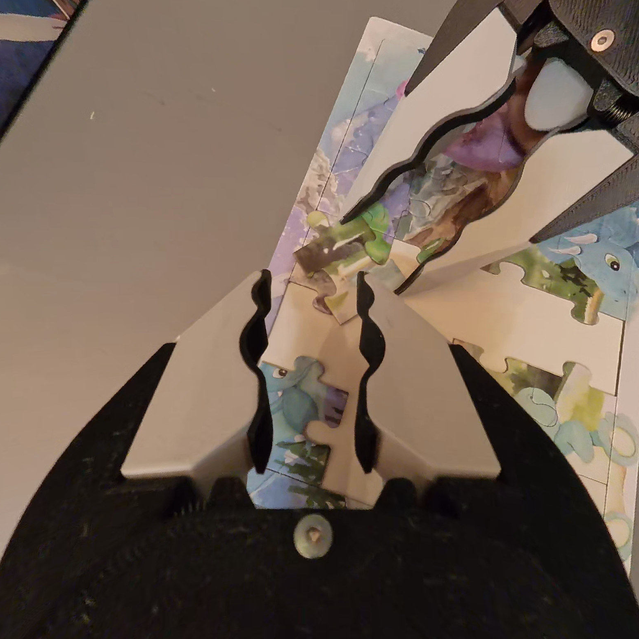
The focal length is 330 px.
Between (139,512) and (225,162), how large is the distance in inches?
7.12

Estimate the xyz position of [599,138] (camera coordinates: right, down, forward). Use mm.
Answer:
(99, -64, 116)

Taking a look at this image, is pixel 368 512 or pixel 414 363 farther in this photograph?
pixel 414 363

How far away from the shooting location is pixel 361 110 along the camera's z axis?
0.203 meters

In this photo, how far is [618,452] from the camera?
17.5 centimetres

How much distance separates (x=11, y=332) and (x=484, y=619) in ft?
0.683

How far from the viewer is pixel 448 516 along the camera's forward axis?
0.061 metres

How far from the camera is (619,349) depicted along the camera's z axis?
0.187 meters

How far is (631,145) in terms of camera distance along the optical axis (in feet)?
0.369

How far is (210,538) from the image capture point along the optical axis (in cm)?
5.1

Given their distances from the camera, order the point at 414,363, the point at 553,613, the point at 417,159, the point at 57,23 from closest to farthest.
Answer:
1. the point at 553,613
2. the point at 414,363
3. the point at 417,159
4. the point at 57,23

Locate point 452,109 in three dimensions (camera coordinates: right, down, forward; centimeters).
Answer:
(5.5, -8.7, 13.3)

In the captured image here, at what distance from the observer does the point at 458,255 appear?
0.485 feet

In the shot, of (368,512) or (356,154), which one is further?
(356,154)

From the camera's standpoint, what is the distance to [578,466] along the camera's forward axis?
0.172m

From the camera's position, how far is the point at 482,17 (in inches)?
4.76

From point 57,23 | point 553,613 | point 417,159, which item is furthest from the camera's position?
point 57,23

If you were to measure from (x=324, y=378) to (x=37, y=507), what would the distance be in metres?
0.122

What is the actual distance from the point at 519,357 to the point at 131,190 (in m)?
0.231

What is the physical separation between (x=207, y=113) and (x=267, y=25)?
0.256 ft

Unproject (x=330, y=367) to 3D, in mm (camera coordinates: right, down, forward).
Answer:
(6, 24, 170)

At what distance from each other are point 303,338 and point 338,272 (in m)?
0.041
